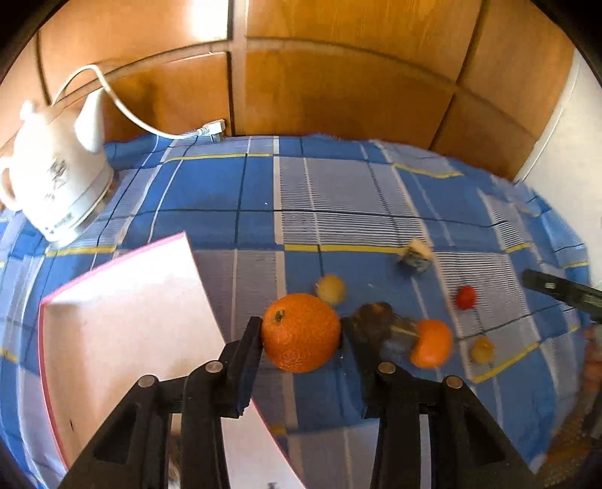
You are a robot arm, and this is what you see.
[request] What's the depth to the surface at [350, 207]?
[reply] Somewhere near 257 mm.
[request] What distance is the surface at [159, 158] from the camera at?
[reply] Maybe 283 mm.
[request] Say which is nearer to the lens: the surface at [259, 328] or the surface at [314, 159].
[reply] The surface at [259, 328], I think.
[request] distance from camera to the surface at [466, 198]?
[reply] Its depth is about 306 mm.
[request] From the camera, how far is the surface at [302, 415]?
[reply] Depth: 141 mm.
[request] What's the z-distance of the surface at [116, 249] from the camera?
[reply] 189 mm from the camera.
